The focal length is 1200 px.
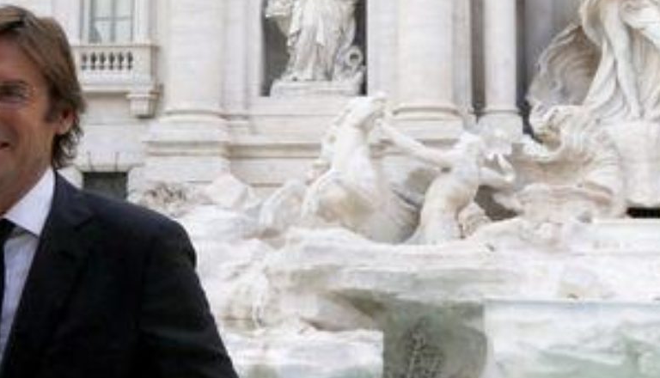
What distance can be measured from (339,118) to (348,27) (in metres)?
3.63

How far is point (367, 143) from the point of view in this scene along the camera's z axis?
45.1 ft

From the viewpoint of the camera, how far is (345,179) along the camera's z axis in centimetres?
1326

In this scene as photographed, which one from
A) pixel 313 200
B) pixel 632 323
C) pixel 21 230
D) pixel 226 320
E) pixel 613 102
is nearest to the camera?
pixel 21 230

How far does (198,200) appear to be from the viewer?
15.4m

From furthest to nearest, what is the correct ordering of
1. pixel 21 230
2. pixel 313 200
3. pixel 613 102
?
pixel 613 102
pixel 313 200
pixel 21 230

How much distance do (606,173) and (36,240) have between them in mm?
13324

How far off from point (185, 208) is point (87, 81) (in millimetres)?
3382

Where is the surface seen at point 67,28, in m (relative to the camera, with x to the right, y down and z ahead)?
(-4.00, -2.44, 18.17)

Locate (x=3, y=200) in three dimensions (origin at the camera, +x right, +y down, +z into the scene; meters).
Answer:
(-0.62, 0.02, 2.28)

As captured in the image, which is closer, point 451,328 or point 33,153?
point 33,153

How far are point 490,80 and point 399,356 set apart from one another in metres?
6.22

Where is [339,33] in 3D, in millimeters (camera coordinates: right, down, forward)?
(129, -2217, 17122)

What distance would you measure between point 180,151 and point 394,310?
20.7ft

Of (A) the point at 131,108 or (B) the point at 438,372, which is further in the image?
(A) the point at 131,108

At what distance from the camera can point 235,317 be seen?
1113 centimetres

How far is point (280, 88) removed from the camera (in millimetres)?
17079

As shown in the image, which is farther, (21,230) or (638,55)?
(638,55)

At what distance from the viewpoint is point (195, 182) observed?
16.5 metres

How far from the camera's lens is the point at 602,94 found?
16016 millimetres

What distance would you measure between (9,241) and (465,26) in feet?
49.5

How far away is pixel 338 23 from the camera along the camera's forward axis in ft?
56.1

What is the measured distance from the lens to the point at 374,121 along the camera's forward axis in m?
13.8
